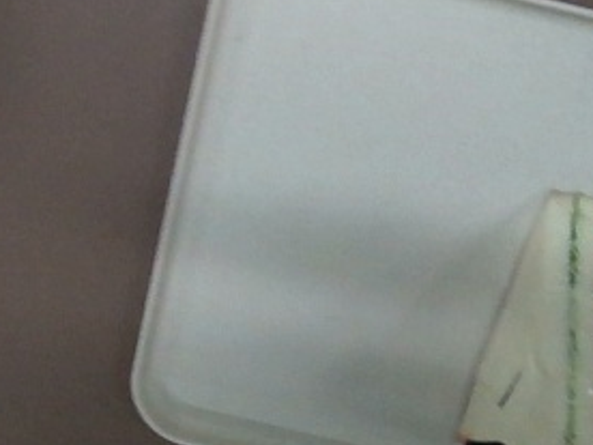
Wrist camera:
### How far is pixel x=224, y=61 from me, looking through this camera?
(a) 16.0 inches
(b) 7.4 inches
(a)

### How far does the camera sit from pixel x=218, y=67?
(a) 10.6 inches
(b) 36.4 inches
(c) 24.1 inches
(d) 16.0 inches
(d)

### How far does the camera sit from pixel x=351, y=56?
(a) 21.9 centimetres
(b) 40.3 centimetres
(b)

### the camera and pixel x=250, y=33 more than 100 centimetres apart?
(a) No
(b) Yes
(a)

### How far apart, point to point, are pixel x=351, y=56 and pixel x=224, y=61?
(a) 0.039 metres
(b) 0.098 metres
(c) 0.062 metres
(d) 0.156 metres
(c)

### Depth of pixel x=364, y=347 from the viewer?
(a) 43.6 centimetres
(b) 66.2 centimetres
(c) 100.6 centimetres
(a)

